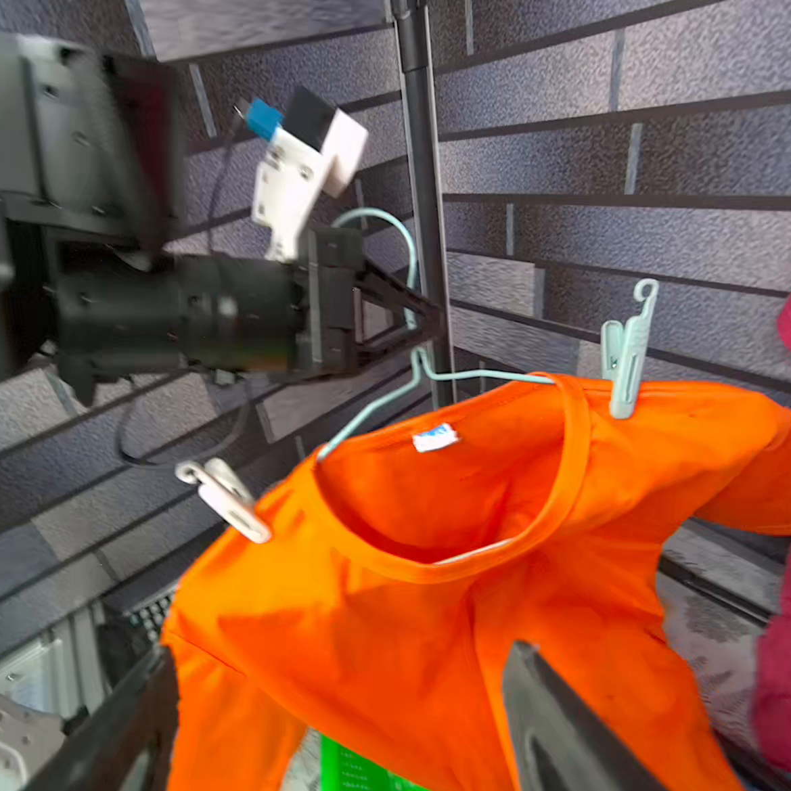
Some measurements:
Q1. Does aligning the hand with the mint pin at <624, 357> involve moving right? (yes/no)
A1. yes

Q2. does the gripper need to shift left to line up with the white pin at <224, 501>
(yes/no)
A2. yes

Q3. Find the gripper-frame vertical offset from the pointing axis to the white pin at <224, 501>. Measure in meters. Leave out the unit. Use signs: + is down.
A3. 0.089

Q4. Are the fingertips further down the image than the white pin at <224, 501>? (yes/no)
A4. yes

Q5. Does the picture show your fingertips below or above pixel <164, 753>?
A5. above

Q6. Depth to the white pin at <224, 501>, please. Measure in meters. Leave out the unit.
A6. 0.287

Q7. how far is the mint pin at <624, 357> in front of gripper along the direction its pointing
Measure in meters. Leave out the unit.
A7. 0.210

